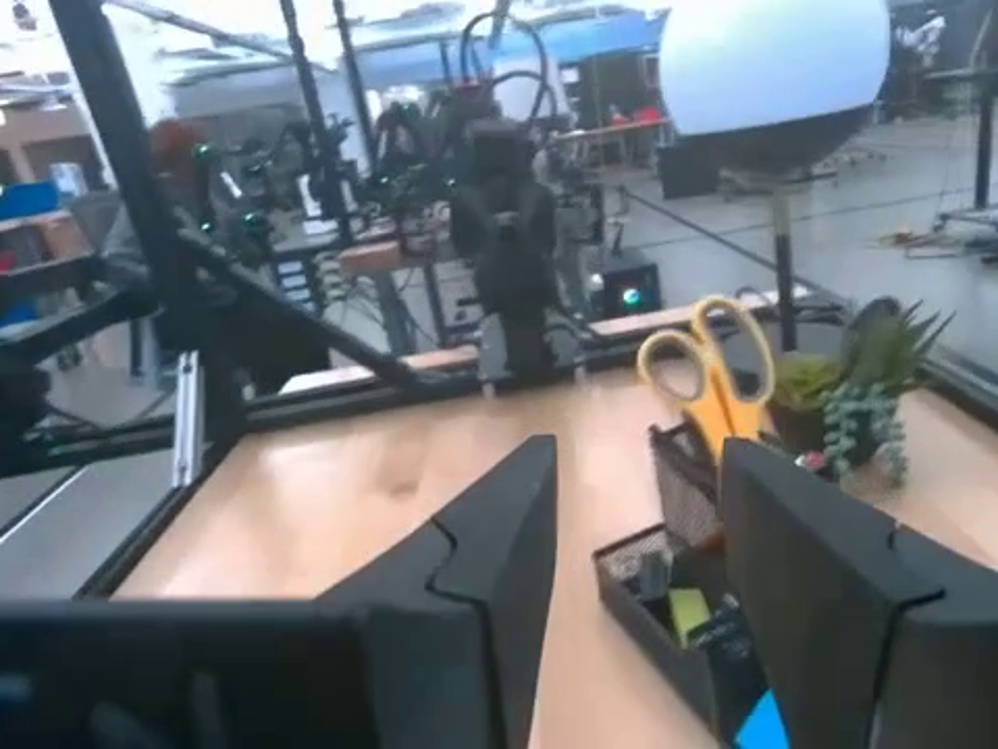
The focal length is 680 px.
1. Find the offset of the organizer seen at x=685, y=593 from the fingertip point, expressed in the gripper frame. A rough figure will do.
right: 55 millimetres, down: 203 millimetres, forward: 227 millimetres
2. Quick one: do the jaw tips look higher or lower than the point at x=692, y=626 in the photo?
higher
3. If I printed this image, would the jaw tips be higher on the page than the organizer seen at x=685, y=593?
yes
